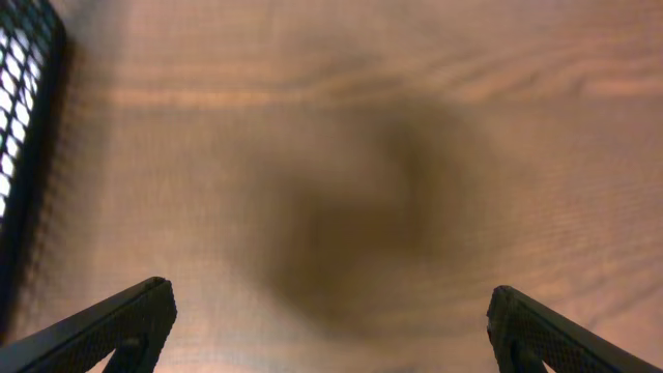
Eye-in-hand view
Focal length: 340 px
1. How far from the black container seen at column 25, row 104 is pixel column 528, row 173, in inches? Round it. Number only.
14
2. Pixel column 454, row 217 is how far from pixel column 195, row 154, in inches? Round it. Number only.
7
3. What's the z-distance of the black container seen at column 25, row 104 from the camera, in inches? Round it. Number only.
9
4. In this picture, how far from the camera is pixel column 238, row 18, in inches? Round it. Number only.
11
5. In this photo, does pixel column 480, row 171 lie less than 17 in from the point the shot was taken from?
Yes.
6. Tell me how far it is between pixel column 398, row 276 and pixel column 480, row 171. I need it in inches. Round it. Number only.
4
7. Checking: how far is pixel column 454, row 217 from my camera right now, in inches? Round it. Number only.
9
